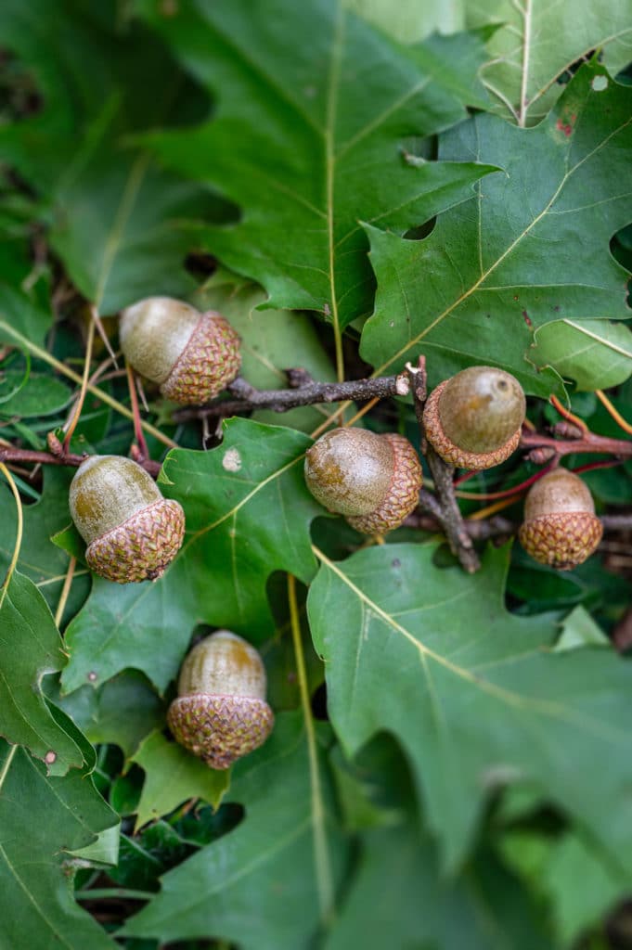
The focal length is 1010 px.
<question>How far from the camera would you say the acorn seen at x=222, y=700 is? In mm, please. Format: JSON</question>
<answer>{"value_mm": 181}</answer>
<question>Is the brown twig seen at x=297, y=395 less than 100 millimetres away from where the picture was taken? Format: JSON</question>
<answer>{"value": false}</answer>
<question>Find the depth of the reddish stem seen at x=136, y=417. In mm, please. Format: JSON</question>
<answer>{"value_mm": 190}</answer>
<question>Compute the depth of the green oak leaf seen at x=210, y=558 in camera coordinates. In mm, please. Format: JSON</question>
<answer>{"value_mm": 186}</answer>
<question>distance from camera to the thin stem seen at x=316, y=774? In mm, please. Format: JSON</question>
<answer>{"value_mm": 182}</answer>
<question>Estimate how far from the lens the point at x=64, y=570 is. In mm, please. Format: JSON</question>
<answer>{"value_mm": 189}</answer>
